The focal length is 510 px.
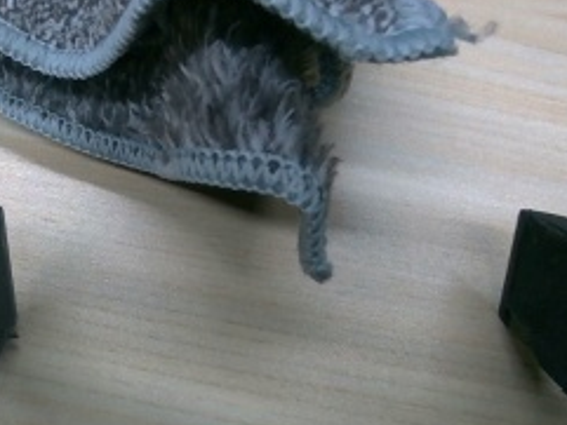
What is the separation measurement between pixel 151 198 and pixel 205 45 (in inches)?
1.72

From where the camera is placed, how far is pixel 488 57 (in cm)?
13.4

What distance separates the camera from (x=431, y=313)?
10.4cm

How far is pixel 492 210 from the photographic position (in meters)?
0.12

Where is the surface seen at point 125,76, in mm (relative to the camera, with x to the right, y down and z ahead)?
(-30, -26, 94)

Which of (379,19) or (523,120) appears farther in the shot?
(523,120)

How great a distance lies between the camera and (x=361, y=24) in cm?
6.4

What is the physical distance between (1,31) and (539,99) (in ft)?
0.40

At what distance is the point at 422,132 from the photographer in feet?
0.40

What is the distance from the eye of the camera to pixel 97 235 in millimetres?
101

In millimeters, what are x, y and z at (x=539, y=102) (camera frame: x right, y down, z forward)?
(60, -27, 130)

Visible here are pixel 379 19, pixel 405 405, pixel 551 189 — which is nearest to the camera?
pixel 379 19

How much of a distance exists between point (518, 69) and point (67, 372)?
0.12 meters

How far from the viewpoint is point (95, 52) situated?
8.5 centimetres

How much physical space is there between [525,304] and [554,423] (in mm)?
27

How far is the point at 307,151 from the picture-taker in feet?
0.22

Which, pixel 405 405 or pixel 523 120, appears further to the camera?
pixel 523 120

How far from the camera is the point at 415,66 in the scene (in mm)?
131

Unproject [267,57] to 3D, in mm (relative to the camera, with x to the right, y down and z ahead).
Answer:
(-2, -21, 70)

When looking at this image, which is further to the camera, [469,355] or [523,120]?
[523,120]

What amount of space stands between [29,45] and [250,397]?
77mm

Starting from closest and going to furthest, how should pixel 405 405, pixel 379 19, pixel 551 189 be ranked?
pixel 379 19 < pixel 405 405 < pixel 551 189
